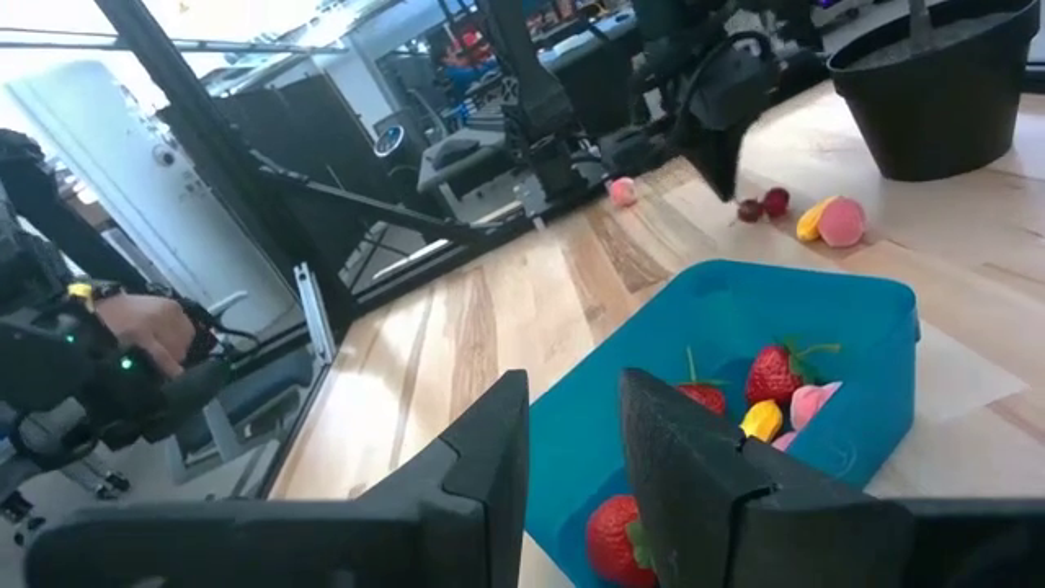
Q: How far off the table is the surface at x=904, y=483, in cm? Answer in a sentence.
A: It's 0.0cm up.
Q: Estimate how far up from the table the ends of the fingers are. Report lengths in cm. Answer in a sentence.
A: I'd estimate 16.8cm.
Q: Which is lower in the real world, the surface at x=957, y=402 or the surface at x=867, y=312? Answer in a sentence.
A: It's the surface at x=957, y=402.
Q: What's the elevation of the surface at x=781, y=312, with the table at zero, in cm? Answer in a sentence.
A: It's 4.3cm up.
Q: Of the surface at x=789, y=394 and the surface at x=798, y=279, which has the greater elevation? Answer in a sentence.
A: It's the surface at x=798, y=279.
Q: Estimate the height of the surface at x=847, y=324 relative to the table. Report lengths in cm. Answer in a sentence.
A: Its height is 4.4cm.
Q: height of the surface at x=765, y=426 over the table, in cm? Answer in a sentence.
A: It's 1.7cm up.
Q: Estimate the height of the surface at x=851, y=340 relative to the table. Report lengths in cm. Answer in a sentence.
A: It's 3.5cm up.
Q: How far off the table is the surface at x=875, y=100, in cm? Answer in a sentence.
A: It's 7.5cm up.
